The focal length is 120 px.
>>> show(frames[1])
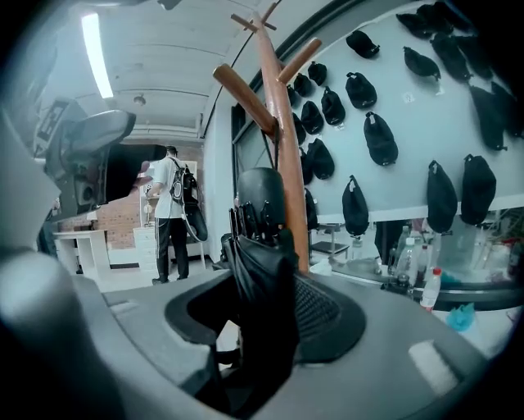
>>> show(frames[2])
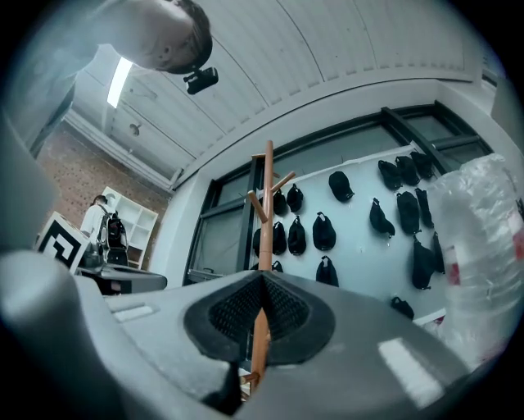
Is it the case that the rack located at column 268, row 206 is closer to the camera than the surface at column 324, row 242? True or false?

True.

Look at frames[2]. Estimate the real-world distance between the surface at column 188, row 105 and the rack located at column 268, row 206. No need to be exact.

About 1870 millimetres.

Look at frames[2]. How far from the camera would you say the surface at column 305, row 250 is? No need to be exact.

About 818 millimetres.

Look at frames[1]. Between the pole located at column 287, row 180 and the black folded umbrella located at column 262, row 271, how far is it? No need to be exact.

About 92 millimetres.

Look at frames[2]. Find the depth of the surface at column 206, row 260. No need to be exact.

About 1265 millimetres.

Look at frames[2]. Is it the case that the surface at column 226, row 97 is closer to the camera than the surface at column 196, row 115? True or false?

True.

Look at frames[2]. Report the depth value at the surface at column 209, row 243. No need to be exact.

About 1372 millimetres.

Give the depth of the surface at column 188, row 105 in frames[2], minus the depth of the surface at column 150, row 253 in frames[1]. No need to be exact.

-181 millimetres.

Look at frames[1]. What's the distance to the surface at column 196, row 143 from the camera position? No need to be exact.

About 2401 millimetres.

